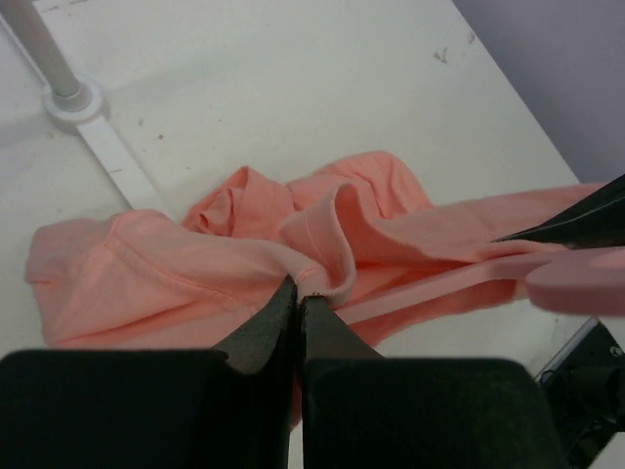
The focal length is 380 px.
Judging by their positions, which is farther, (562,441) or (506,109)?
(506,109)

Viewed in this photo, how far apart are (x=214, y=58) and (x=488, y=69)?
43.6 cm

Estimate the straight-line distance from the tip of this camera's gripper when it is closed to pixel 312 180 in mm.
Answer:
305

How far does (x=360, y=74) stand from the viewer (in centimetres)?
53.3

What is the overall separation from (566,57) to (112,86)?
2.118ft

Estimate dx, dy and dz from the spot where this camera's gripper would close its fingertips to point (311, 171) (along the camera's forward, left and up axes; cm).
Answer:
(32.3, 0.1, 10.6)

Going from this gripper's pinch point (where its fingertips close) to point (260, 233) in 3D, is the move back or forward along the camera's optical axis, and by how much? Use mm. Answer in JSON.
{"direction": "forward", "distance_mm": 241}

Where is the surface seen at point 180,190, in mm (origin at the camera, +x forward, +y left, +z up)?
(418, 153, 52)

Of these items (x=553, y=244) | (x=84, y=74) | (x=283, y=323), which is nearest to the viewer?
(x=283, y=323)

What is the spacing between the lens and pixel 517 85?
0.66m

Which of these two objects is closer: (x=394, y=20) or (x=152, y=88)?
(x=152, y=88)

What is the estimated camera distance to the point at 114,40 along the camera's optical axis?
44.1cm

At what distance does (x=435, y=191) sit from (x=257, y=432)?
497mm

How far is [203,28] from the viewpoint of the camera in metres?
0.48

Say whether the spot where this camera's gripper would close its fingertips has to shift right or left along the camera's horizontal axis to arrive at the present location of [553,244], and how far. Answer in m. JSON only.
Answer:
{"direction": "right", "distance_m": 0.102}

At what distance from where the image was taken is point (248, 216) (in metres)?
0.39

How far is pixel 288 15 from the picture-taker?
524mm

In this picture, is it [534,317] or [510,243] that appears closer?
[510,243]

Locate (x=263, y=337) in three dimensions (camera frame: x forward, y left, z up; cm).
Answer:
(9.2, 1.3, -2.4)

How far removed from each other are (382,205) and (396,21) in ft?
1.06

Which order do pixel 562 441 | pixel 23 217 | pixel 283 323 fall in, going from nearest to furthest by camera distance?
pixel 283 323
pixel 23 217
pixel 562 441

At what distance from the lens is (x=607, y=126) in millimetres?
585

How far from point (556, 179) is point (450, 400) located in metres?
0.68

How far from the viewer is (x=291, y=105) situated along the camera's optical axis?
0.49 m

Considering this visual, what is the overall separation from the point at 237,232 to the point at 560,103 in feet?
1.89

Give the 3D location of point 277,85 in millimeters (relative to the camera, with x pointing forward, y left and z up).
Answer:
(489, 53, 196)

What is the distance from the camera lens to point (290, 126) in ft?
1.57
